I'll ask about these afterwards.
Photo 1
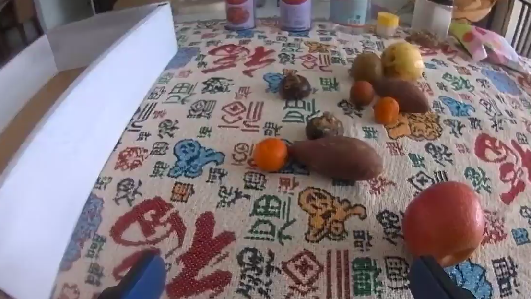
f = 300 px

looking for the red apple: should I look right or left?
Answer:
right
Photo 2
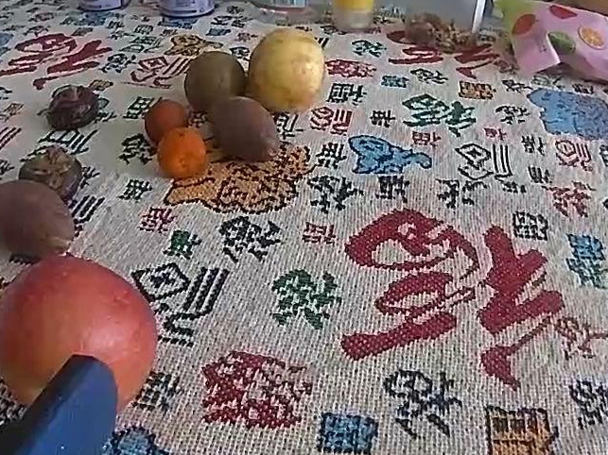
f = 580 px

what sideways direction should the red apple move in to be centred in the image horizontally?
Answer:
right
